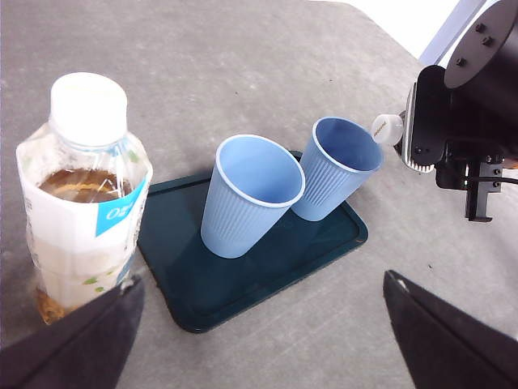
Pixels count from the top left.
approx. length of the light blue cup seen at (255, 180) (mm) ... 117
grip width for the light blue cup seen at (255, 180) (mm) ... 73
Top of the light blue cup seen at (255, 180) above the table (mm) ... 112
